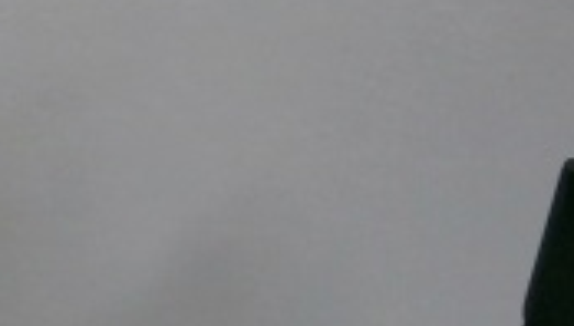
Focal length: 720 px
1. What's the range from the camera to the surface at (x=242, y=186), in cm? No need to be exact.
Roughly 20 cm.
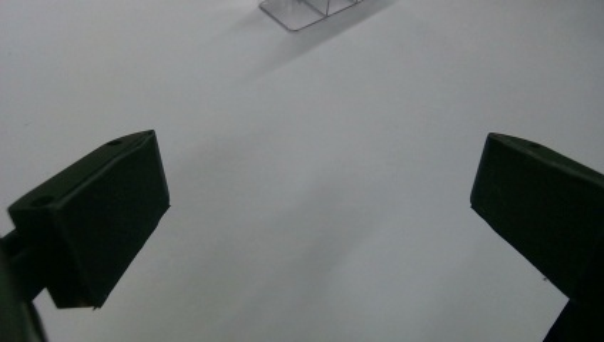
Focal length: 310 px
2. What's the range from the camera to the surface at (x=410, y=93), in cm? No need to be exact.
Roughly 26 cm.
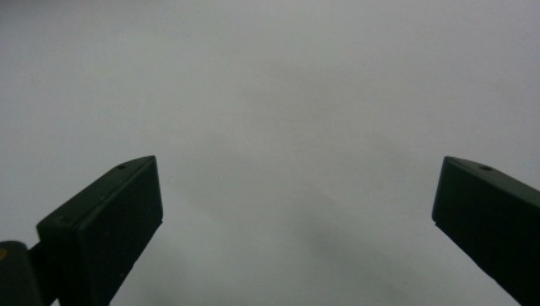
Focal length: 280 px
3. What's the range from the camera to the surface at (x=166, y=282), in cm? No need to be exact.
Roughly 14 cm.
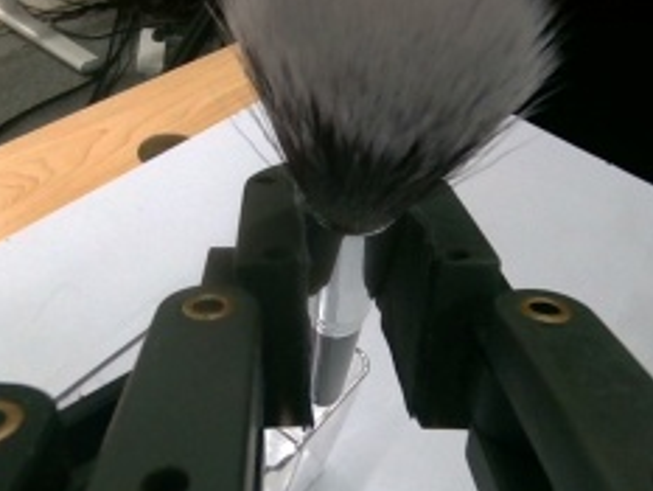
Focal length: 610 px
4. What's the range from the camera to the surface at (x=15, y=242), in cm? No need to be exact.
Roughly 34 cm.
